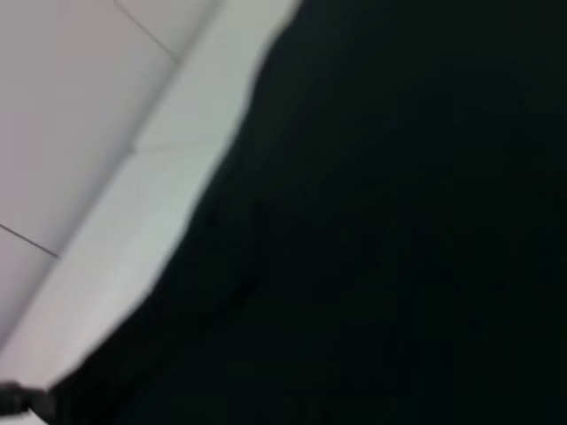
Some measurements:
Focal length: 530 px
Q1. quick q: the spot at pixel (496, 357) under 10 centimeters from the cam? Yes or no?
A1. no

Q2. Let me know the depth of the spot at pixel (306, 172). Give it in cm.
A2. about 49.6 centimeters

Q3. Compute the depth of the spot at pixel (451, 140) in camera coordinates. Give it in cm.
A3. about 40.0 centimeters

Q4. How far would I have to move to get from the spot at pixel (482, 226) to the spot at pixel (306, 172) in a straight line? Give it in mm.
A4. about 195 millimeters

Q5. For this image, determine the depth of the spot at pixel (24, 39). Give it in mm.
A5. about 785 millimeters

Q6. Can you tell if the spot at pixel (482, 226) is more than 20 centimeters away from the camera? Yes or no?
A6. yes

